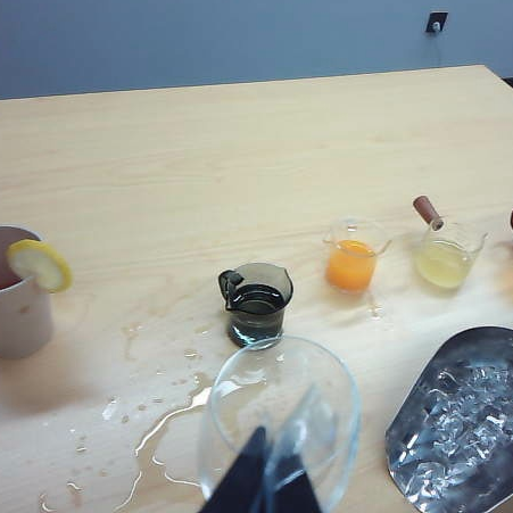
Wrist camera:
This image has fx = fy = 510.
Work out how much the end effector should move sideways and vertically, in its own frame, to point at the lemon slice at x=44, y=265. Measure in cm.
left 19.5 cm / down 12.0 cm
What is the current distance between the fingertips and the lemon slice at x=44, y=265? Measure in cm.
about 34.3 cm
